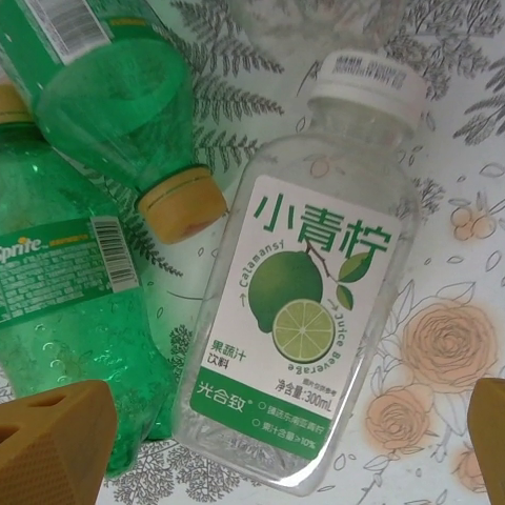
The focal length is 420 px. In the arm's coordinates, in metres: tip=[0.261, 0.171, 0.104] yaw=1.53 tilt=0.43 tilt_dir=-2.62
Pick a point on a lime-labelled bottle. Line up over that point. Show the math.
Lime-labelled bottle: at (310, 305)
Going straight down, the gripper lands at: (327, 335)
Error right in the image: about -0.005 m
Error up in the image: about 0.011 m
Image right, in the arm's axes = (cos(yaw), sin(yaw)) = (cos(1.53), sin(1.53)) = (0.041, 0.999)
Image up, in the arm's axes = (-sin(yaw), cos(yaw)) = (-0.999, 0.041)
Move = error right * image right + error up * image up = -0.005 * (0.041, 0.999) + 0.011 * (-0.999, 0.041) = (-0.011, -0.005) m
Goal = tip + move = (0.261, 0.171) + (-0.011, -0.005) = (0.250, 0.166) m
Distance to move = sqrt((-0.011)^2 + (-0.005)^2) = 0.012 m
Lined up to begin with (within 0.02 m)? 0.012 < 0.02, so yes
